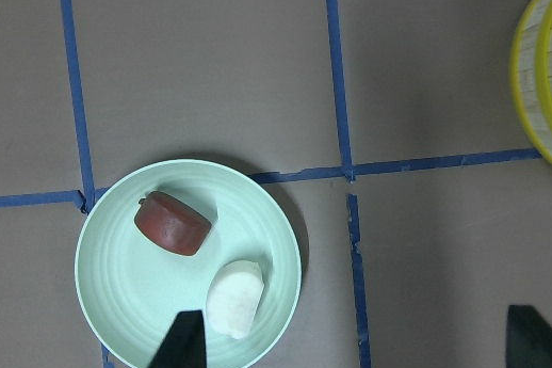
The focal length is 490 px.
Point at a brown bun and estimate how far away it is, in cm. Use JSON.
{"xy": [171, 223], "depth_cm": 41.5}
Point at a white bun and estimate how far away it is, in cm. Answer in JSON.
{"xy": [234, 297], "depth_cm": 42.0}
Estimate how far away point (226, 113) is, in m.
0.454
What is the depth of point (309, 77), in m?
0.451
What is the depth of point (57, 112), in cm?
45.5
